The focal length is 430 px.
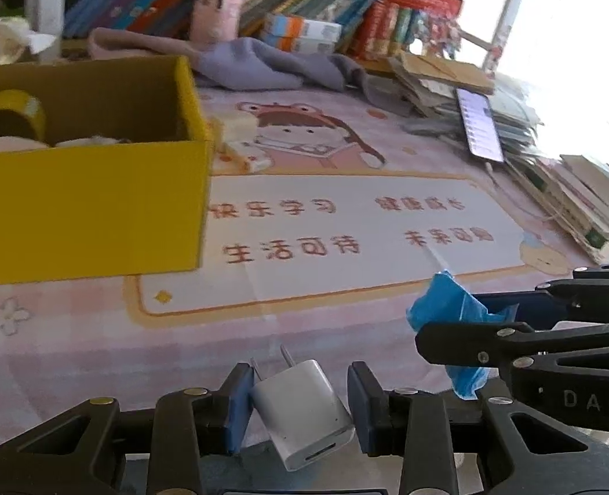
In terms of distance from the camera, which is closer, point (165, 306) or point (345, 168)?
point (165, 306)

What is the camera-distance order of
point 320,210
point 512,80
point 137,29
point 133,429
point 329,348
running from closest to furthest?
point 133,429 → point 329,348 → point 320,210 → point 137,29 → point 512,80

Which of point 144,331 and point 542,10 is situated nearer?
point 144,331

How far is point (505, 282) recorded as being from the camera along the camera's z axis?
1.437 ft

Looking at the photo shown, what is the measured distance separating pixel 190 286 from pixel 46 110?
268 mm

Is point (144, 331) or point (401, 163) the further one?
point (401, 163)

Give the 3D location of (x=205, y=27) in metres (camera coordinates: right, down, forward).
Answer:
(-0.176, -0.394, 0.687)

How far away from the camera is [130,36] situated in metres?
0.600

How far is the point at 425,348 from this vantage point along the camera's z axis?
7.12 inches

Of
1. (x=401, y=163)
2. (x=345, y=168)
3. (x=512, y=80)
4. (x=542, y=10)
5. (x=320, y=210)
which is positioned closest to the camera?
(x=320, y=210)

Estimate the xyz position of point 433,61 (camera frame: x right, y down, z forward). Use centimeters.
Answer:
(25.8, -37.6, 78.8)

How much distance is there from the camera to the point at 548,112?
4.032 feet

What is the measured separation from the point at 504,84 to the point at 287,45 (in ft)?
1.717

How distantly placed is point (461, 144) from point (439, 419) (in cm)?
71.5

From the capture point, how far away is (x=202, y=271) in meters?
0.347

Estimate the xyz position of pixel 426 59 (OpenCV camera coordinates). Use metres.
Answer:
(0.248, -0.385, 0.798)

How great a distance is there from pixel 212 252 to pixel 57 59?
542mm

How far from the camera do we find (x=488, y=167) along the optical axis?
666 mm

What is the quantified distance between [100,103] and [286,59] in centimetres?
39.4

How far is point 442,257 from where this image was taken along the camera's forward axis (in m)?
0.442

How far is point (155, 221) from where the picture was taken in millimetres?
299

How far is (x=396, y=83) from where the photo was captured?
34.07 inches
